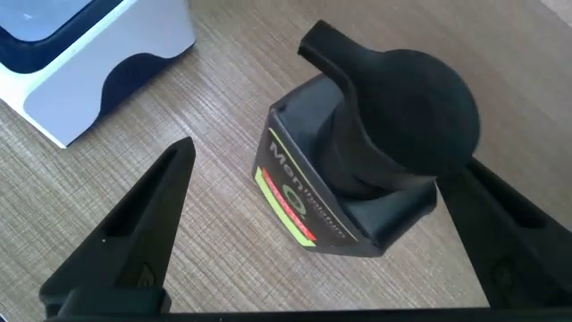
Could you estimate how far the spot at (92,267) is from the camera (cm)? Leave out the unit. 6.6
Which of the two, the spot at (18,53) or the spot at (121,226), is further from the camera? spot at (18,53)
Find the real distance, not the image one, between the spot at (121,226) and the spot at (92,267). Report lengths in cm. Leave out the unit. 1.6
